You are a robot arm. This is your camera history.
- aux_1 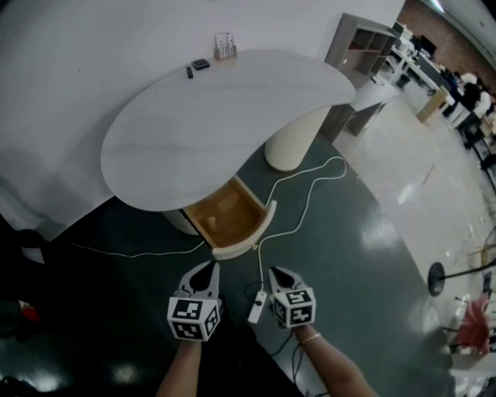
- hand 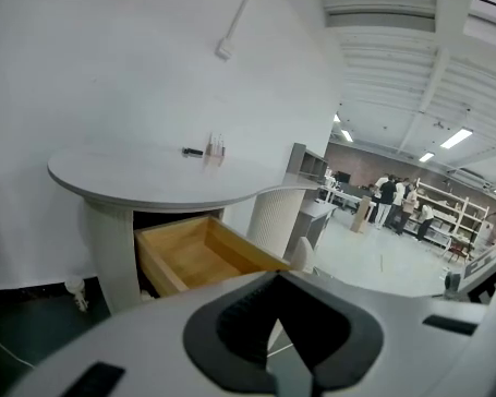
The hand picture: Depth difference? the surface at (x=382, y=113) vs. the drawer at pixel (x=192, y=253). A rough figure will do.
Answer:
~7 feet
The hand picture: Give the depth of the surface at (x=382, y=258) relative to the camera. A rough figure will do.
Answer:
~7 feet
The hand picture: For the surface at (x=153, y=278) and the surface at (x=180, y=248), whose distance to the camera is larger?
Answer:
The surface at (x=180, y=248)
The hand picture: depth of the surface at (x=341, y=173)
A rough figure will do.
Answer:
~15 feet
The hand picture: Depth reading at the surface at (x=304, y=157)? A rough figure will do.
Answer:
~5 feet
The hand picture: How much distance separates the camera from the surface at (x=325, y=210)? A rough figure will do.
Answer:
~5 feet
